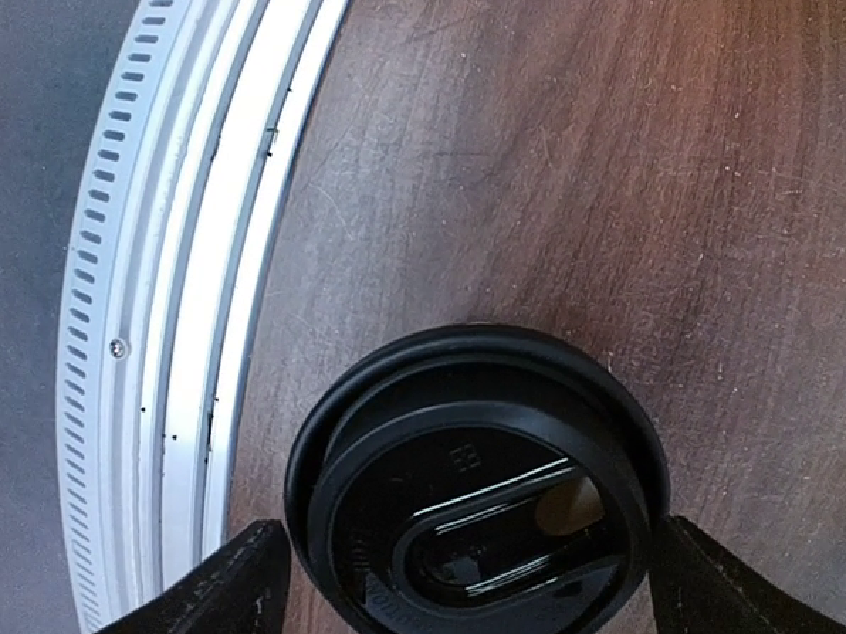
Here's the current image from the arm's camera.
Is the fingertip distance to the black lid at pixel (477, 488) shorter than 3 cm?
yes
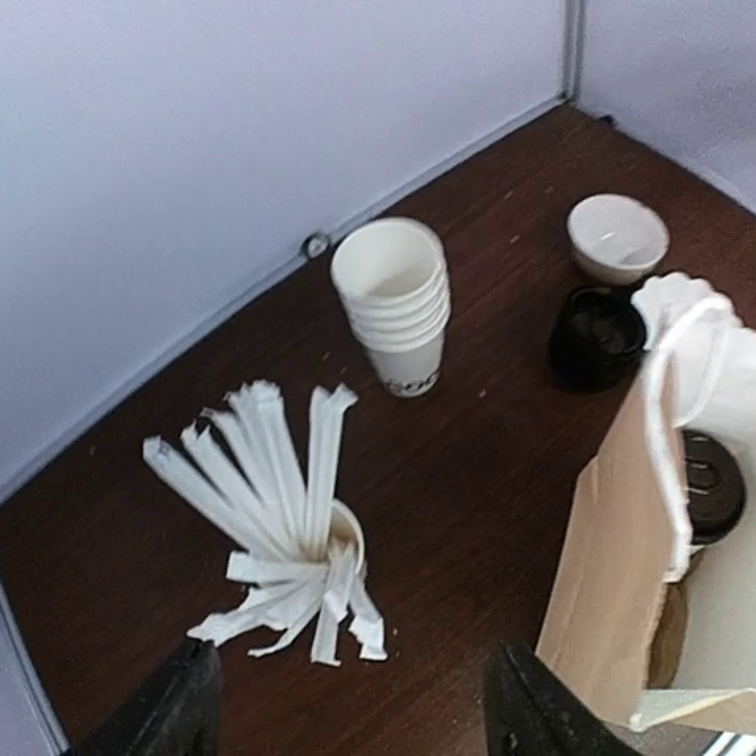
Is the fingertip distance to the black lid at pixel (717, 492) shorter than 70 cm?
yes
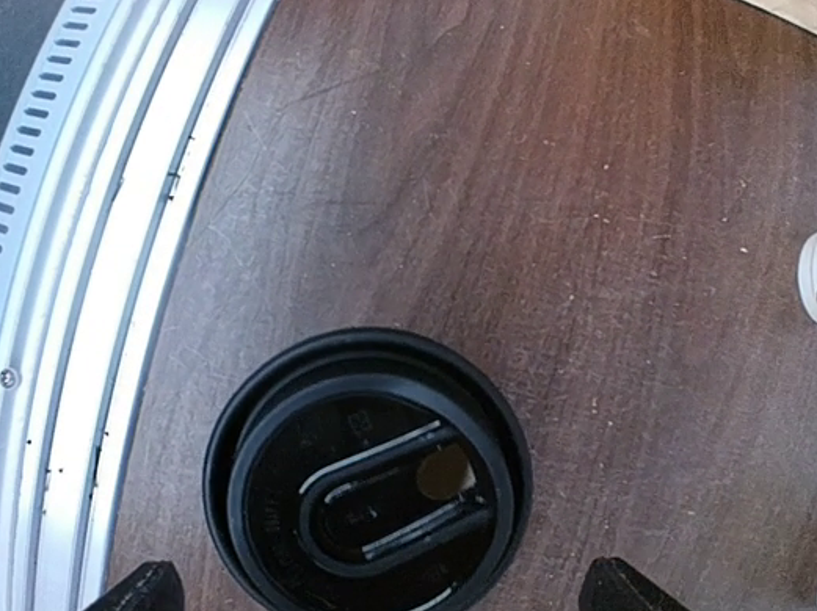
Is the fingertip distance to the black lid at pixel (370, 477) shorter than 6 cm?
yes
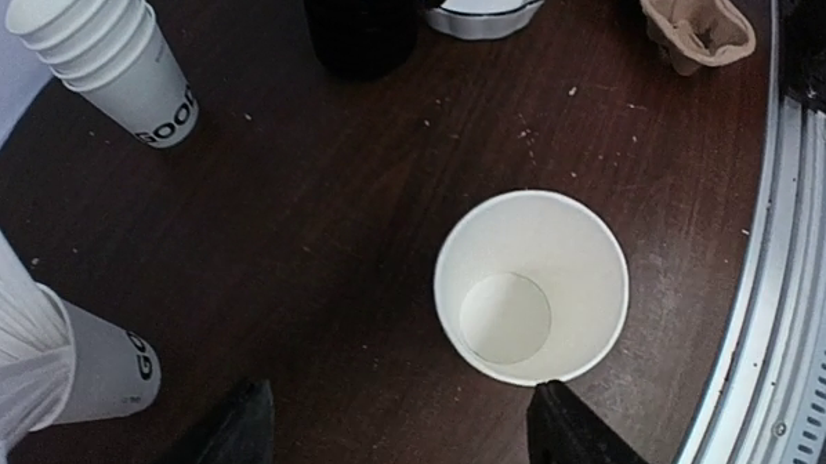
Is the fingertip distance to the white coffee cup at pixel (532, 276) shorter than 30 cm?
yes
